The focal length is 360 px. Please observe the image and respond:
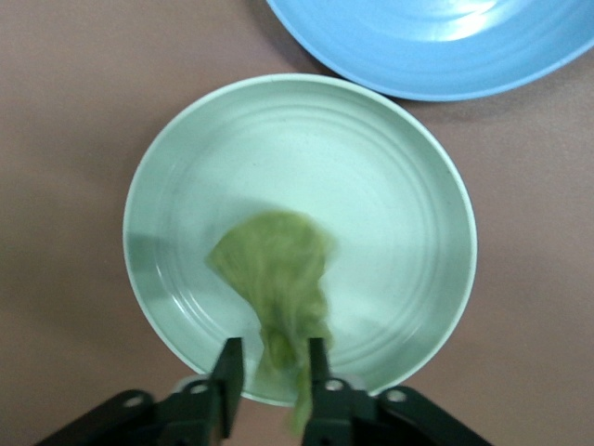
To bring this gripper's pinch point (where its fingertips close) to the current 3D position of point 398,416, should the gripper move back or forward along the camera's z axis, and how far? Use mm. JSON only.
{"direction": "back", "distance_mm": 64}

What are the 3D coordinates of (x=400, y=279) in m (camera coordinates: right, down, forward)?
(0.060, 0.032, 0.213)

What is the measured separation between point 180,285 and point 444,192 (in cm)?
16.8

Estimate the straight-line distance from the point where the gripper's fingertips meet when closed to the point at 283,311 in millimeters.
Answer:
37

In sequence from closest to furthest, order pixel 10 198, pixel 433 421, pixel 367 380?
pixel 433 421 → pixel 367 380 → pixel 10 198

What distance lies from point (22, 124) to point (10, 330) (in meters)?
0.160

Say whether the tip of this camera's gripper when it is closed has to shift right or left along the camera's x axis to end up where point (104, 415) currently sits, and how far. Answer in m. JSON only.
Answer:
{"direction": "left", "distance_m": 0.045}

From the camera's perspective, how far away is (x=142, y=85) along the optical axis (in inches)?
8.30

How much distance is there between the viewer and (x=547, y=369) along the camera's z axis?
0.230 m

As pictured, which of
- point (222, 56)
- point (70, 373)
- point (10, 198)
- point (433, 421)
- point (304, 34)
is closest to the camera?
point (433, 421)

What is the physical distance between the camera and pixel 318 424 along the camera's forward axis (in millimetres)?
91

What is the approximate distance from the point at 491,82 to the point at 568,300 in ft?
0.469

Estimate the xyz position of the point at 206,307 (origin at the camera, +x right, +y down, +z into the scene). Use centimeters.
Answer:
(-6.1, 5.4, 23.6)

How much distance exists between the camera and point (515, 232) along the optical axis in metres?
0.209

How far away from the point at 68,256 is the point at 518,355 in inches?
12.23

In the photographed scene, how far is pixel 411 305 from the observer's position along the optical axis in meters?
0.212

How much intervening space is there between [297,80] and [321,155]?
0.143ft

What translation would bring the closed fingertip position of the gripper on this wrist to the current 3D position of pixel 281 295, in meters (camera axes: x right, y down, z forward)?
(0.001, -0.020, 0.037)

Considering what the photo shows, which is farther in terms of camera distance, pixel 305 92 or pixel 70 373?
pixel 70 373

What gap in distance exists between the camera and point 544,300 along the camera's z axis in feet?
0.715

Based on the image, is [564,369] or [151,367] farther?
[151,367]

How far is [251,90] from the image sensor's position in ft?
0.607

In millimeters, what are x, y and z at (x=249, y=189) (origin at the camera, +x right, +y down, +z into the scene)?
(-30, -21, 215)

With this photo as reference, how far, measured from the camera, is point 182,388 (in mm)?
118

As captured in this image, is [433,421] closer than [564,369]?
Yes

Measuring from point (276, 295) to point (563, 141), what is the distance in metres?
0.178

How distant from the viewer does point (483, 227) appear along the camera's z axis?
0.210 m
